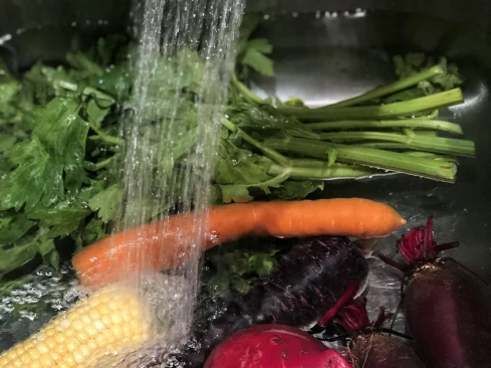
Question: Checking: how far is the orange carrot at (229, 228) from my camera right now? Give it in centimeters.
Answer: 48.3 centimeters

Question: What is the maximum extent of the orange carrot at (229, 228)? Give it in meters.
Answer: 0.181 meters

